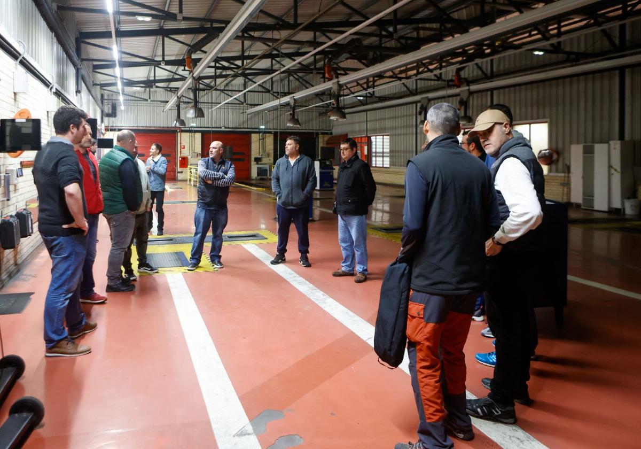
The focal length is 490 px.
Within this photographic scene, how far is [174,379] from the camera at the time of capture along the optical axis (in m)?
3.33

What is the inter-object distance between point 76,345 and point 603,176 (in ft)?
46.1

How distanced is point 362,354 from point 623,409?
1.72 metres

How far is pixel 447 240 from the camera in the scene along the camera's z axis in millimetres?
2377

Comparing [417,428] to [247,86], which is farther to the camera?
[247,86]

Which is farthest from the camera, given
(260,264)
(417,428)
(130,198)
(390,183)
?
(390,183)

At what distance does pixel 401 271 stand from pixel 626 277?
17.2 ft

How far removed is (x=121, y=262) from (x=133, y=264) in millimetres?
1406

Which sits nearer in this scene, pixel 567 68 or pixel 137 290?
pixel 137 290

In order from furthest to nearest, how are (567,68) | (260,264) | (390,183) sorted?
(390,183), (567,68), (260,264)

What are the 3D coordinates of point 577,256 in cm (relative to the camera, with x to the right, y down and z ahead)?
(403, 50, 768)

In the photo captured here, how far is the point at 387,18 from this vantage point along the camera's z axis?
43.5 feet

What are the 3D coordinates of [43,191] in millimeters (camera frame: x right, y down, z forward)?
(-1995, -237, 3523)

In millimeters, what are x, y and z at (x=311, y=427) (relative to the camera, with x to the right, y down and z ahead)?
(-49, 1133, 2727)

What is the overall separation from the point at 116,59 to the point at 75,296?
9.02 m

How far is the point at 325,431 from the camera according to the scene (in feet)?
8.85

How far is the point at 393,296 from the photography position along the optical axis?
8.06 feet

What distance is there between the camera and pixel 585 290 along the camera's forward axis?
18.7ft

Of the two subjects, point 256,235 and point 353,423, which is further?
point 256,235

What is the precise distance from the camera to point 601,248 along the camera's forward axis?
8.33 meters

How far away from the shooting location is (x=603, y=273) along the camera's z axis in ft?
21.5

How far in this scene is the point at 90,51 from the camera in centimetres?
1647

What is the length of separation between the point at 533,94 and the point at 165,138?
20.8 m
